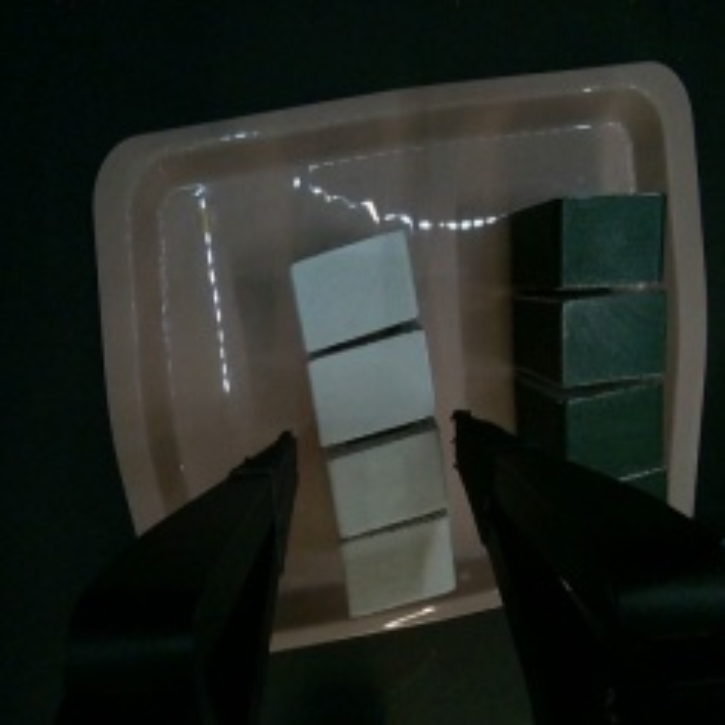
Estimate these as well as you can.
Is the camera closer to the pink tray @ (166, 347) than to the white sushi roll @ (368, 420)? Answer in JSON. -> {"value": false}
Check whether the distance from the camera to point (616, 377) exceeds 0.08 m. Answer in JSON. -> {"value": true}
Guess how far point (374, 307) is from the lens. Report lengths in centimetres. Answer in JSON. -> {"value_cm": 13.7}
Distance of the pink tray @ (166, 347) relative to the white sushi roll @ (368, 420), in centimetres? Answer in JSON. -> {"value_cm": 8.0}
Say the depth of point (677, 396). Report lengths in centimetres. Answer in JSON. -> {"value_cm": 17.9}
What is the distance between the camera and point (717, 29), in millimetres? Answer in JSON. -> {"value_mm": 170}
